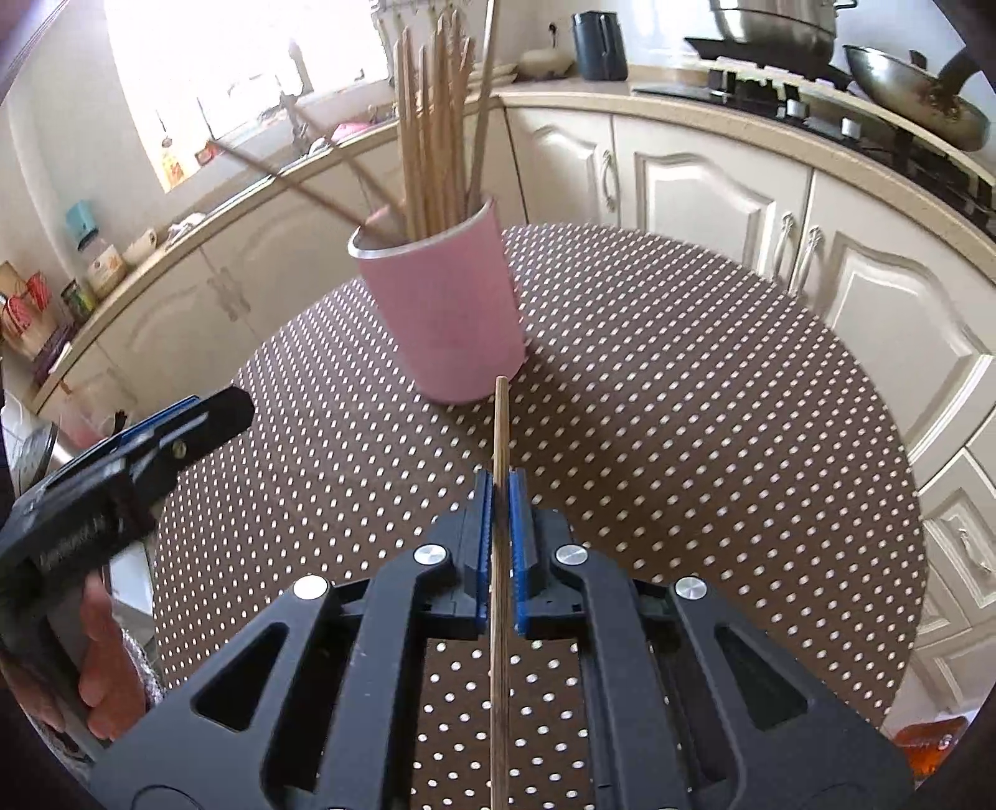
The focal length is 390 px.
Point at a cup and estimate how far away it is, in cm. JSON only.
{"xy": [444, 291], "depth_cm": 18.7}
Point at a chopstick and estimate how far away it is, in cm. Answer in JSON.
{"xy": [371, 228], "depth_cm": 20.9}
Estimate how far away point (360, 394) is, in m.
0.27
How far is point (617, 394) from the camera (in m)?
0.23
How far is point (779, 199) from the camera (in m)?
0.41
